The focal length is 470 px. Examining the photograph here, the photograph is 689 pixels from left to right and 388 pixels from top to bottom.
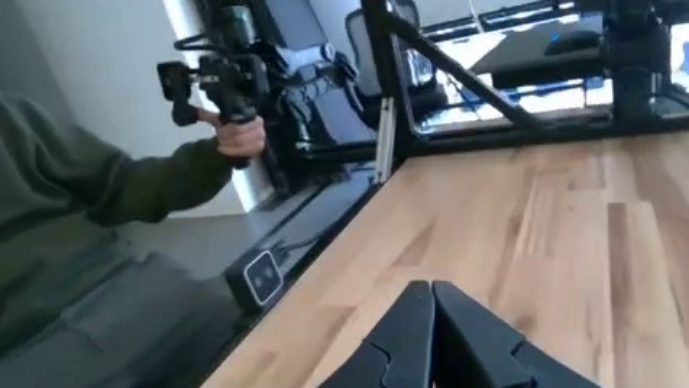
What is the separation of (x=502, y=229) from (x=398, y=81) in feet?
1.180

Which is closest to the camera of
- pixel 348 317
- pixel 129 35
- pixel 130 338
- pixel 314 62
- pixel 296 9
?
pixel 348 317

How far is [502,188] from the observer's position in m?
0.605

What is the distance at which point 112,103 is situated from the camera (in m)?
3.264

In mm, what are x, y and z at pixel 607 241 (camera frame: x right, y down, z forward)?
(256, 45, 432)

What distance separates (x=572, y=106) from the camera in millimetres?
768

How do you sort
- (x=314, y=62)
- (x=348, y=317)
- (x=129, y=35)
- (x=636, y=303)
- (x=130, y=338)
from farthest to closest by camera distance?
(x=129, y=35), (x=314, y=62), (x=130, y=338), (x=348, y=317), (x=636, y=303)

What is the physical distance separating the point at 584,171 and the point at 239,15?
54.8cm

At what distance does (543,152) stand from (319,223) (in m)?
0.353

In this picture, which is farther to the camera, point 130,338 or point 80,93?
point 80,93

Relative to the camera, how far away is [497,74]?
3.535 ft

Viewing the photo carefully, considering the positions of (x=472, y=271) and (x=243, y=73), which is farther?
(x=243, y=73)

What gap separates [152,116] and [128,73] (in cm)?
29.0

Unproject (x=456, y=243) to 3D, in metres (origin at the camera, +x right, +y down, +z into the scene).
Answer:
(0.124, 0.055, 0.505)

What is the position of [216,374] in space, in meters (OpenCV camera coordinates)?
(-0.110, 0.156, 0.410)

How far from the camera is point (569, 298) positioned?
37.0 centimetres

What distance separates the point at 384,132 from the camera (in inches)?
30.70

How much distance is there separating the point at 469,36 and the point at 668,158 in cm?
287.5

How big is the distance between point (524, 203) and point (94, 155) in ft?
2.218

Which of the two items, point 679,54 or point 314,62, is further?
point 314,62

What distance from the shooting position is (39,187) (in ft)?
2.424

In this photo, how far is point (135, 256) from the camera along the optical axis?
838 mm

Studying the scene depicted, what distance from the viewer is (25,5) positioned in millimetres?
3201
